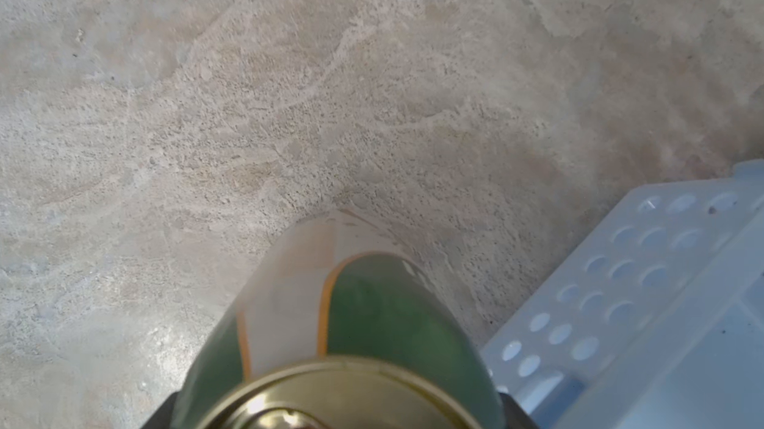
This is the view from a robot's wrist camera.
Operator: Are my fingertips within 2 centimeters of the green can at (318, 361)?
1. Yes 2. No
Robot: 2
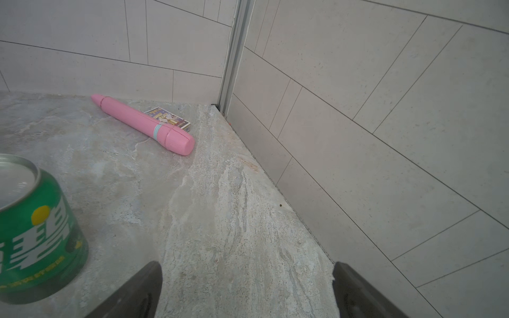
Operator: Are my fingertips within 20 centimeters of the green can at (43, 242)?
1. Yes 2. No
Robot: 1
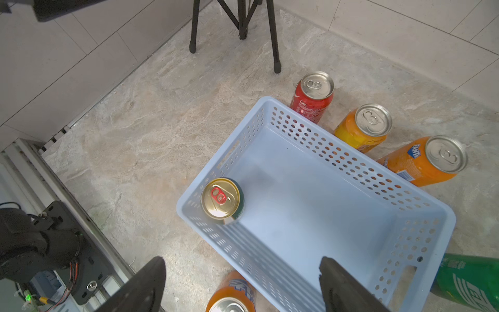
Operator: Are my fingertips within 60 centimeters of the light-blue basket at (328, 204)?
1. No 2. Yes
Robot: 2
